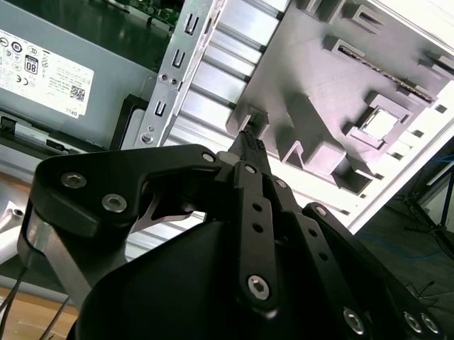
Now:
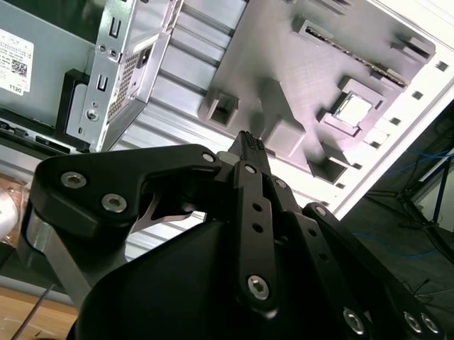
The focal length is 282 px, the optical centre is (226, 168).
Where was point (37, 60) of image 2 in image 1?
[96, 86]
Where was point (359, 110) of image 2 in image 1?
[384, 124]
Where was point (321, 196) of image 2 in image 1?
[343, 206]
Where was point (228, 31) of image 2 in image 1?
[259, 48]
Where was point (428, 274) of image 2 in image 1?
[433, 276]
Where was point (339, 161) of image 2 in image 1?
[364, 172]
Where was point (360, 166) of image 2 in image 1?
[382, 177]
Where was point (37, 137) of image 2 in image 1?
hidden
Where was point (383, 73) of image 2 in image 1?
[411, 89]
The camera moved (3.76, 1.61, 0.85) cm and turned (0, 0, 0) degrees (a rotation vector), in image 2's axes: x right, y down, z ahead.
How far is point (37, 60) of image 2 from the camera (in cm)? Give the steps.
Same point in image 1: (96, 86)
Lens distortion: small
Without the rotation = (96, 86) rotated by (0, 0, 0) degrees = (96, 86)
Parallax in x = 96 − 37 = 59 px
Pixels from centre = 96 − 226 = -130 px
Depth = (focal length × move right − pixels from centre × move ahead) / parallax = (282 × 3.76 − (-130) × 0.85) / 59 = (1060.32 − (-110.5)) / 59 = 1170.82 / 59 = 19.8 cm
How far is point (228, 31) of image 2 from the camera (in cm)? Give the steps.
Same point in image 1: (259, 48)
Lens distortion: small
Without the rotation = (259, 48) rotated by (0, 0, 0) degrees = (259, 48)
Parallax in x = 259 − 228 = 31 px
Pixels from centre = 259 − 226 = 33 px
Depth = (focal length × move right − pixels from centre × move ahead) / parallax = (282 × 3.76 − 33 × 0.85) / 31 = (1060.32 − 28.05) / 31 = 1032.27 / 31 = 33.3 cm
